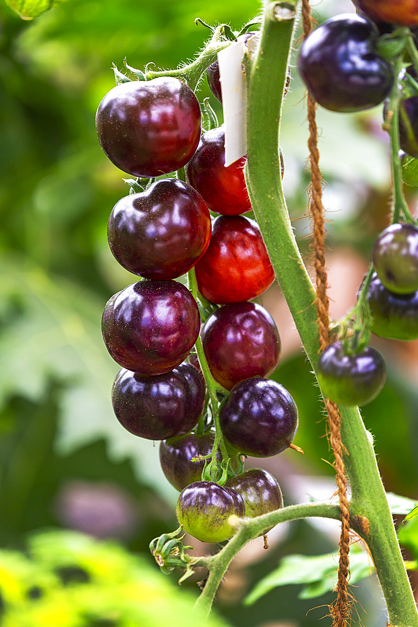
Q1. Need to know how long the white plastic plant tag at <235, 98> is before moving on.
A) 11.5 centimeters B) 4.1 centimeters C) 19.3 centimeters D) 6.8 centimeters
A1. B

Q2. Is the cluster of tomatoes on vine at <175, 313>'s width bigger than 3 centimeters?
A) No B) Yes
A2. B

Q3. the depth at the green unripe tomato at <209, 511>?
A) 64.7 centimeters B) 132.2 centimeters C) 31.7 centimeters D) 15.5 centimeters
A3. C

Q4. Do you know how wide the white plastic plant tag at <235, 98> is?
A4. 0.8 centimeters

Q5. Looking at this picture, how long is the cluster of tomatoes on vine at <175, 313>?
A) 7.4 centimeters B) 16.2 centimeters C) 5.0 centimeters D) 10.9 centimeters
A5. B

Q6. Can you tell whether the green unripe tomato at <209, 511> is broader than 5 centimeters?
A) Yes B) No
A6. B

Q7. Between the tomato stalk at <210, 388> and the dark purple tomato at <150, 125>, what's the distance?
A) 34.3 centimeters B) 18.5 centimeters C) 10.0 centimeters D) 63.5 centimeters
A7. C

